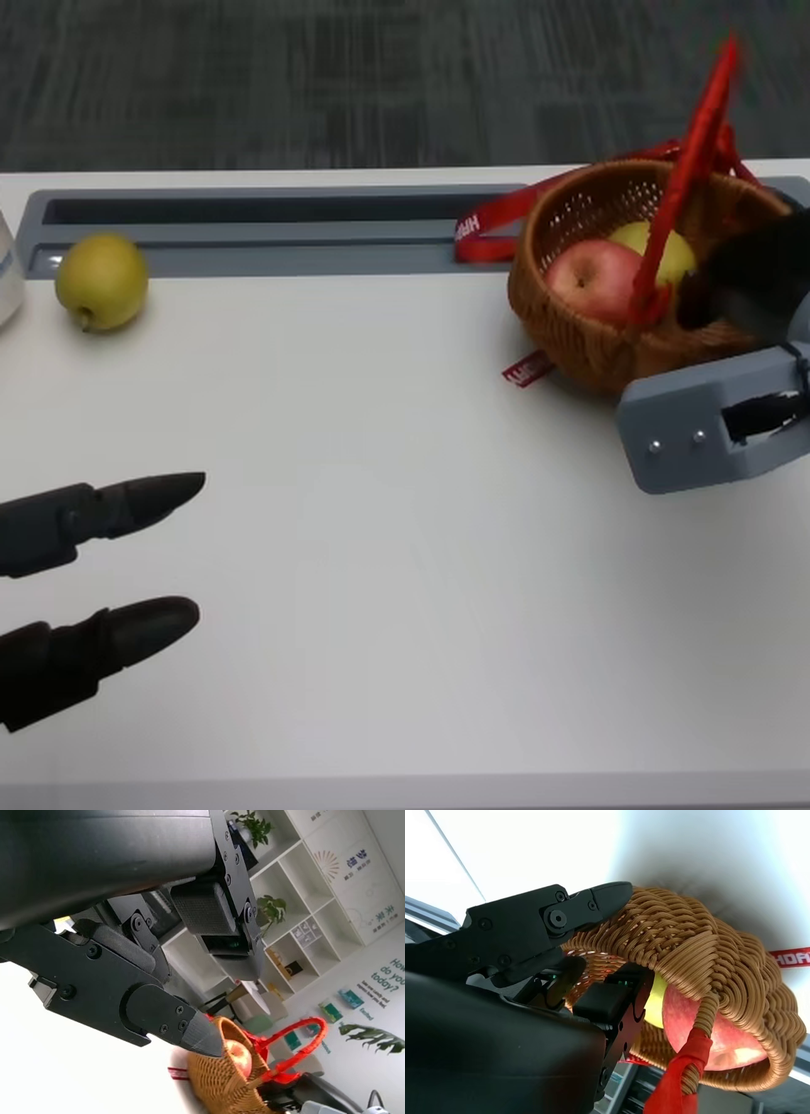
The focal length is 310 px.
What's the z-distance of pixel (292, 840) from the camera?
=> Somewhere near 366 cm.
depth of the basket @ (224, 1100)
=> 45 cm, roughly.
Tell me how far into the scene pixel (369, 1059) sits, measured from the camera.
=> It's 279 cm away.
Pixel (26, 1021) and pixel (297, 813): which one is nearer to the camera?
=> Going with pixel (26, 1021).
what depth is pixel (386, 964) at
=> It's about 349 cm away.
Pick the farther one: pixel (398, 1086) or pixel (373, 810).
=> Pixel (373, 810) is more distant.
